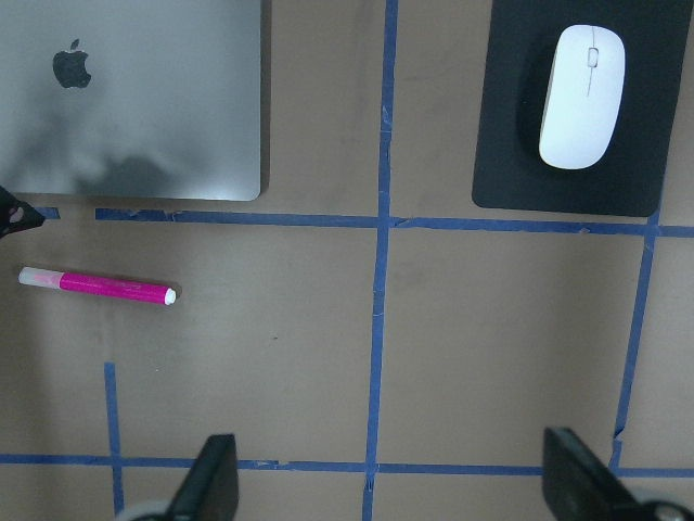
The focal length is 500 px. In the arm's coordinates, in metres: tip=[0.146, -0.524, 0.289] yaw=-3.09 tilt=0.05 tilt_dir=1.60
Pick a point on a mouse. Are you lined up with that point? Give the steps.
Mouse: pixel (587, 76)
Going straight down, the gripper lands at: (364, 279)
Offset right in the picture ≈ 0.178 m
Offset up in the picture ≈ 0.165 m
Picture right, in the arm's axes = (cos(yaw), sin(yaw)) = (cos(-3.09), sin(-3.09)) = (-0.999, -0.052)
Picture up, in the arm's axes = (-sin(yaw), cos(yaw)) = (0.052, -0.999)
Move = offset right * picture right + offset up * picture up = 0.178 * (-0.999, -0.052) + 0.165 * (0.052, -0.999) = (-0.169, -0.174) m
Target = tip + move = (0.146, -0.524) + (-0.169, -0.174) = (-0.023, -0.698) m
Distance to move = sqrt((-0.169)^2 + (-0.174)^2) = 0.243 m
Lined up (within 0.02 m)? 0.243 >= 0.02, so no
